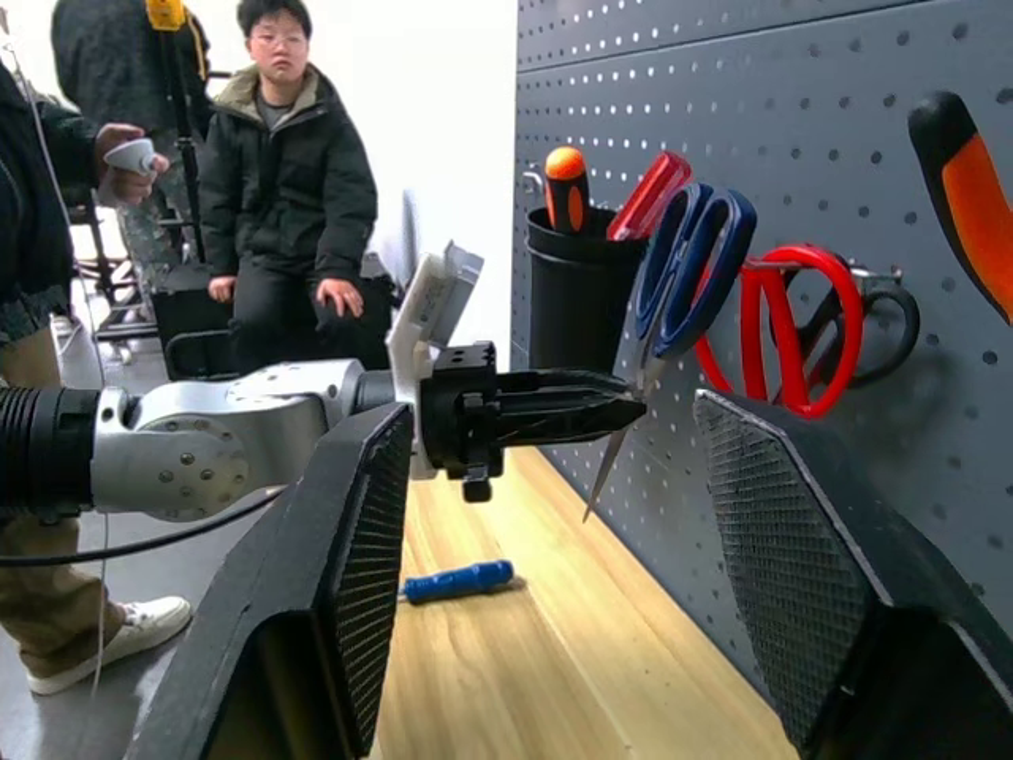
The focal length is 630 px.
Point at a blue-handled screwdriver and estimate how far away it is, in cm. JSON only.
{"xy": [480, 578], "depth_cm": 49.4}
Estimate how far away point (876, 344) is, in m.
0.29
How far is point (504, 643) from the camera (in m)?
0.45
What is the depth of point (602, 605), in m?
0.48
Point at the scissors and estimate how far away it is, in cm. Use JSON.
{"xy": [681, 296], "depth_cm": 25.9}
